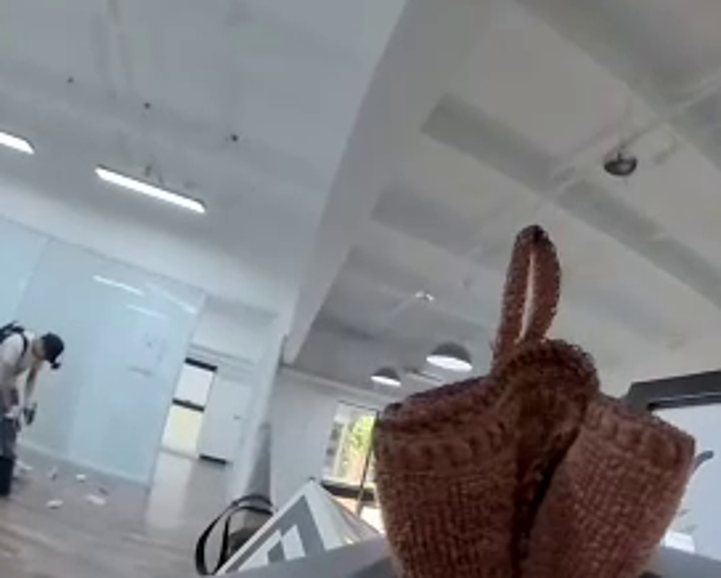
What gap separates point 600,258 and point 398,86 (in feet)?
13.253

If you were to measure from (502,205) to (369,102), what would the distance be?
305.6cm

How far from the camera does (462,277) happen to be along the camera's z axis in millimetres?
5576

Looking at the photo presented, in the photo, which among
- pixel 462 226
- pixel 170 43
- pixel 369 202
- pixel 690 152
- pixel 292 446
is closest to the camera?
pixel 369 202

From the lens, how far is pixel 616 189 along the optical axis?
3180mm

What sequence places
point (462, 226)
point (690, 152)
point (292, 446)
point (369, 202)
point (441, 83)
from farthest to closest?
point (292, 446) > point (462, 226) > point (690, 152) > point (369, 202) > point (441, 83)

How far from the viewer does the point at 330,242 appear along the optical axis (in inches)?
101.34

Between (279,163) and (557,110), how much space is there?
3.151 metres

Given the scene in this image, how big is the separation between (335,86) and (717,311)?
5.655 meters

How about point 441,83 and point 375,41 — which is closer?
point 441,83

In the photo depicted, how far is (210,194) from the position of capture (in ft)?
19.199

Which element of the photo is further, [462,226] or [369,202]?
[462,226]

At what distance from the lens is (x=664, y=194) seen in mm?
2923

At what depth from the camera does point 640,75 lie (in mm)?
2120

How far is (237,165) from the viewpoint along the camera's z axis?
200.11 inches

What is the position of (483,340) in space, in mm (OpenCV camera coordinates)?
(2267, 962, 7208)

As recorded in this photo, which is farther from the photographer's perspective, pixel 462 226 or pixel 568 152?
pixel 462 226

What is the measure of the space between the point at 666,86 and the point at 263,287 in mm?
5388

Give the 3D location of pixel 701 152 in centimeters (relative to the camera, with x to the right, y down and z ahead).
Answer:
(252.1, -117.8, 230.1)

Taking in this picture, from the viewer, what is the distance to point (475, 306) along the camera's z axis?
6.326 m

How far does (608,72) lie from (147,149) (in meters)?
5.403

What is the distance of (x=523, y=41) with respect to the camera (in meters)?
2.370

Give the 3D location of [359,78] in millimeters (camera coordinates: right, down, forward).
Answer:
(-88, -1781, 3342)
